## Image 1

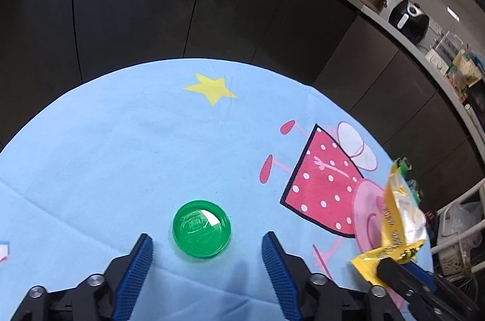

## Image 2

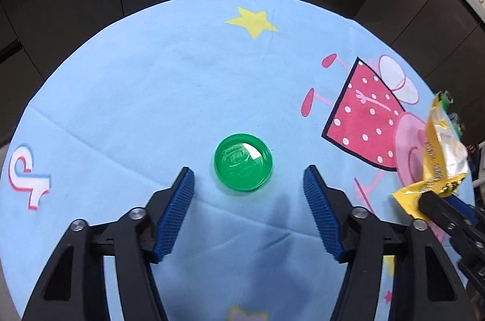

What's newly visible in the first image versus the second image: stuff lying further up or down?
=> up
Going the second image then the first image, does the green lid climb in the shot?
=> no
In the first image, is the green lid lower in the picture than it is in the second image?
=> yes
